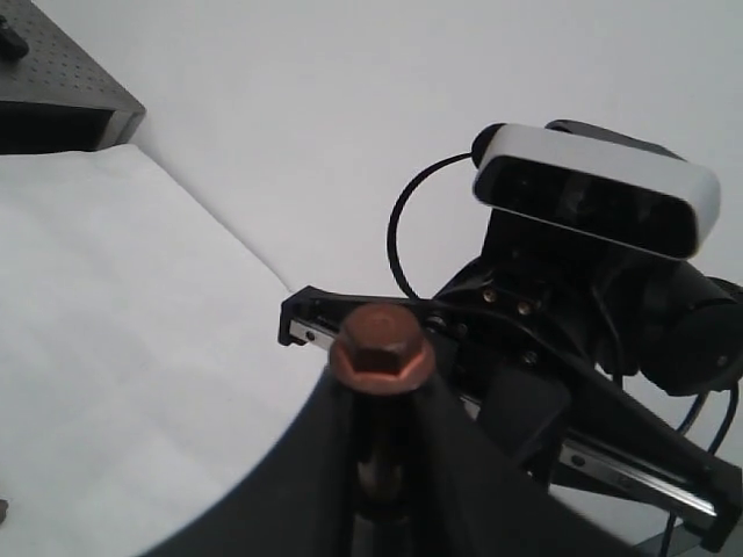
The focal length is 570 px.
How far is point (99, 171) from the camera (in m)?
0.73
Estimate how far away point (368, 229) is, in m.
0.78
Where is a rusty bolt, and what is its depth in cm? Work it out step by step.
Location: (380, 351)
Edges: (330, 349), (432, 349)
Apparent size = 432 − 330 = 102 px
Physical size ≈ 1.8 cm
Distance from the camera = focal length × physical size / apparent size = 570 × 1.8 / 102 = 10.1 cm
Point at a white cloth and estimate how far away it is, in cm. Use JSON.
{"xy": [151, 383], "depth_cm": 52.8}
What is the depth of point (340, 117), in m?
0.76
